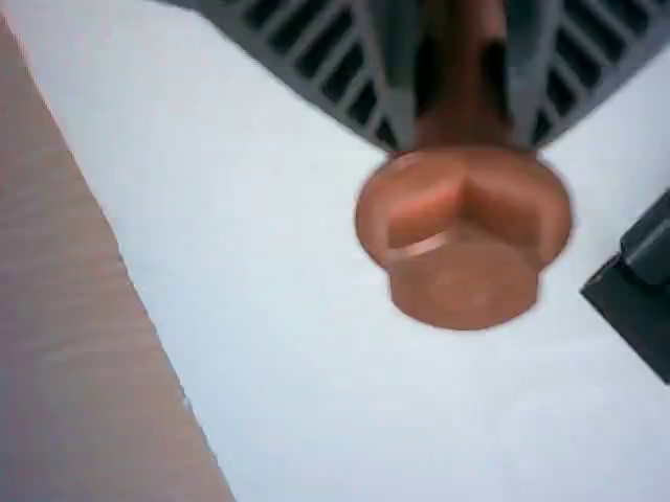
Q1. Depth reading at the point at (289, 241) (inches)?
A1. 9.8 inches

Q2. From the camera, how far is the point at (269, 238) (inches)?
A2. 9.9 inches

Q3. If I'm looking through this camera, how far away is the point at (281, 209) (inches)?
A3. 9.7 inches

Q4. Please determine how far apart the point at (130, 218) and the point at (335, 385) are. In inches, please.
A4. 5.4 inches

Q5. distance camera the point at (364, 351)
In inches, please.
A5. 9.9 inches

